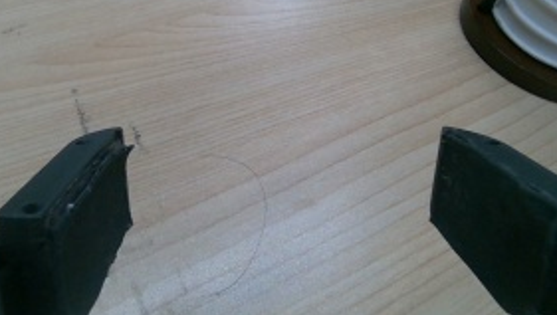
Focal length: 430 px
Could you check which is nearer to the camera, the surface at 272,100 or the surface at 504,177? The nearer one is the surface at 504,177.
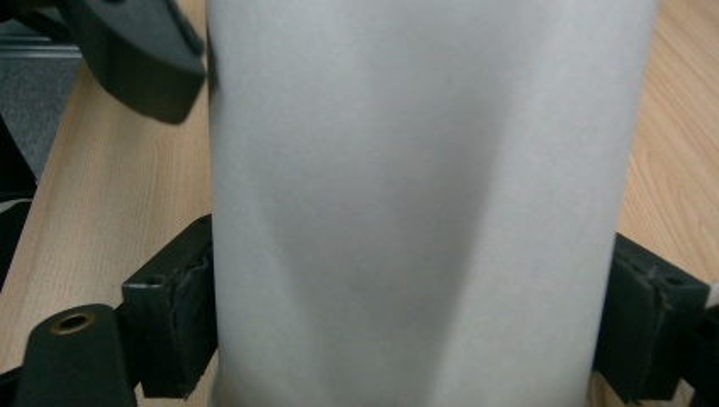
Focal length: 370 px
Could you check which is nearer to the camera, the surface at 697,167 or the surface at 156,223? The nearer one is the surface at 156,223.
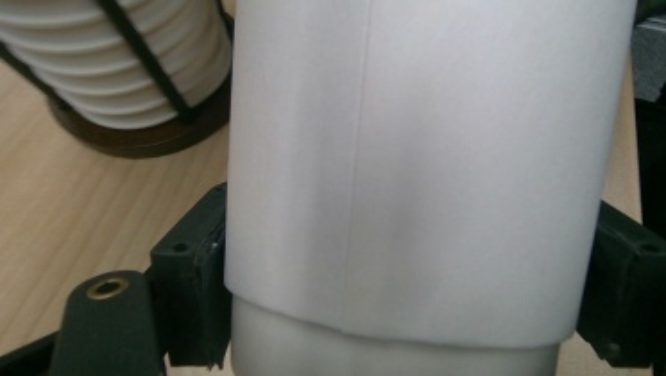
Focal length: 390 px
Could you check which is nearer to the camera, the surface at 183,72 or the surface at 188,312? The nearer one is the surface at 188,312.
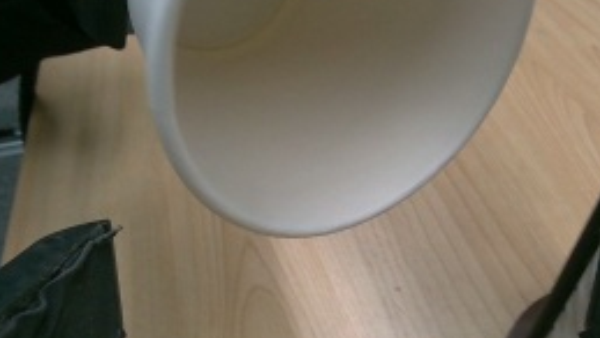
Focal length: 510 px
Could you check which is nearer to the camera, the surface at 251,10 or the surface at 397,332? The nearer one is the surface at 251,10.
